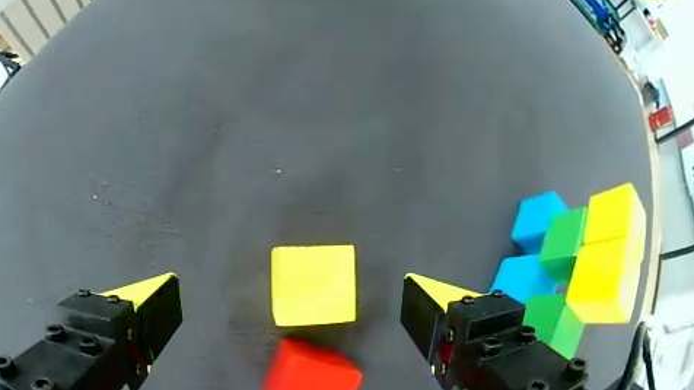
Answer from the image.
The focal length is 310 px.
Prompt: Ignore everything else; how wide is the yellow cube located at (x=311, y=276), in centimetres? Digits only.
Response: 3.0

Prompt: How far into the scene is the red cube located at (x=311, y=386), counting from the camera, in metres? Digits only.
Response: 0.092

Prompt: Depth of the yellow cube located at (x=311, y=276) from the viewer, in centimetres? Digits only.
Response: 10.4

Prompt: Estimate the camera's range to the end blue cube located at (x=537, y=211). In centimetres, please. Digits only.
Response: 14.8

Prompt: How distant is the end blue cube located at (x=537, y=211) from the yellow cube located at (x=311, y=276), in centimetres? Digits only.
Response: 14.7

